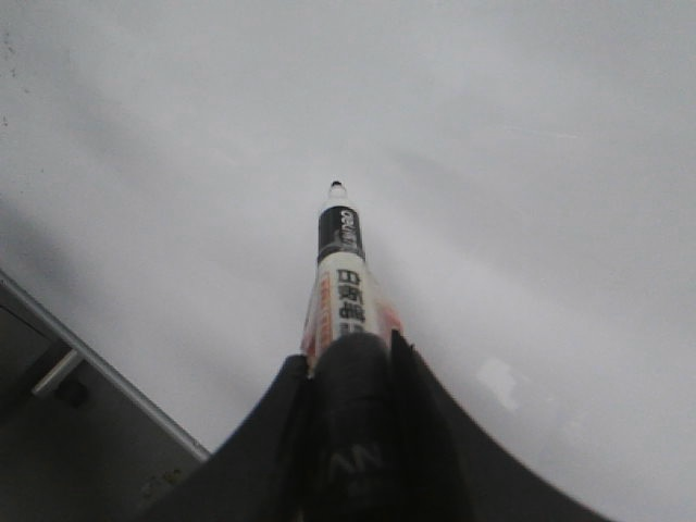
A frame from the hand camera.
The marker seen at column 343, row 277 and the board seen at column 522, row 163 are 4.8 inches apart.
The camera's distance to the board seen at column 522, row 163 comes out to 9.0 inches.
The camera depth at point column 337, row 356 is 4.3 inches.
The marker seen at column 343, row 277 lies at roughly 5.7 inches from the camera.
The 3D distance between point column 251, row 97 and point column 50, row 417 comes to 45.4 inches.
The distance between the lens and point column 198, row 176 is 13.4 inches.
